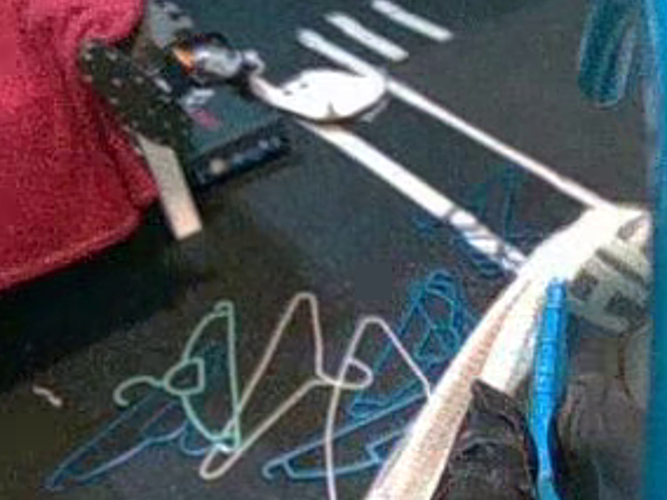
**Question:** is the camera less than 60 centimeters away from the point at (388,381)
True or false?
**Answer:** False

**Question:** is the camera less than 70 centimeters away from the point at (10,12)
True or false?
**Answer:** False

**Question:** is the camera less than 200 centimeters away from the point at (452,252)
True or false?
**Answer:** True

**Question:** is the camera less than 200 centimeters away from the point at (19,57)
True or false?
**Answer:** True

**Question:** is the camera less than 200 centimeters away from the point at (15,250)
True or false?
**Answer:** True

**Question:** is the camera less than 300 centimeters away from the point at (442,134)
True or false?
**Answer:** True

